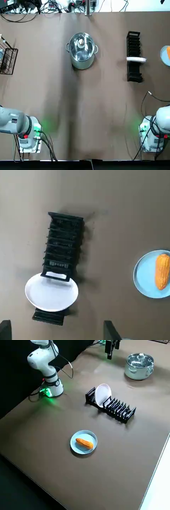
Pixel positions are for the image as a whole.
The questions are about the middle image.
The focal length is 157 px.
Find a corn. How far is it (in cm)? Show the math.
Location: (162, 270)
Edges: (161, 290), (163, 254)
Size in pixels = √((163 - 161)² + (290 - 254)²) = 36 px
Real size ≈ 13.6 cm
Depth = focal length × real size / size in pixels = 157 × 13.6 / 36 = 59.3 cm
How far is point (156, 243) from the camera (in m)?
0.584
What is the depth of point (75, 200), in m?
0.581
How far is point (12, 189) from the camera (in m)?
0.595
